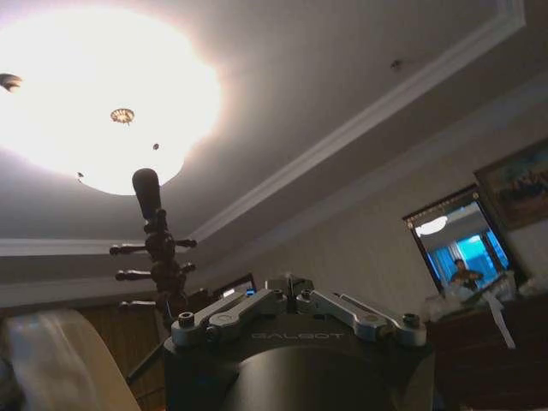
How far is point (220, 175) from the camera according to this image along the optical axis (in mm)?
3085

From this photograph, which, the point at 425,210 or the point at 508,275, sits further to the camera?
the point at 425,210

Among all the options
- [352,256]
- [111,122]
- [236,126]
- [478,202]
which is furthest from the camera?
[352,256]

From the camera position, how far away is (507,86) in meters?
2.892

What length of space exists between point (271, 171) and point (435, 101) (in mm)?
1564

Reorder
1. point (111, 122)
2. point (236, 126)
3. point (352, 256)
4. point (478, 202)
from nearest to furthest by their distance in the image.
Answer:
1. point (111, 122)
2. point (236, 126)
3. point (478, 202)
4. point (352, 256)

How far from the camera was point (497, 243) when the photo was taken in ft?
9.786

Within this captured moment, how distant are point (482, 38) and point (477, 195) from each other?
1.413 m

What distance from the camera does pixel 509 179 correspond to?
297.9cm

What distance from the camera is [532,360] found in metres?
2.415

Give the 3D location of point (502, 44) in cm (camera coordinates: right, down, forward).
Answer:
(162.0, -113.3, 231.4)

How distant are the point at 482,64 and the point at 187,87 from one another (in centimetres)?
215.5

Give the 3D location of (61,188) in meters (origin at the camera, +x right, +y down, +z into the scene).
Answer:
(-1.581, -0.140, 2.522)

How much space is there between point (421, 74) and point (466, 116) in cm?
98.4

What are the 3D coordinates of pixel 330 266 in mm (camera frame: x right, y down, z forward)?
(741, 731, 4124)

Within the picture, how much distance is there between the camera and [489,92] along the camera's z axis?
2878mm

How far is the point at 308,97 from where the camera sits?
2413 millimetres

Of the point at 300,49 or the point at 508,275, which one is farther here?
the point at 508,275

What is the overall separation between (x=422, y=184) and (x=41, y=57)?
330.7cm

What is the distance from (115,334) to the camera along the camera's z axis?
4843 millimetres

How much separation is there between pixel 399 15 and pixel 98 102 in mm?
1811

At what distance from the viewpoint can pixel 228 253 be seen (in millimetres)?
5169

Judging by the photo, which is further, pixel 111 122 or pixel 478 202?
pixel 478 202
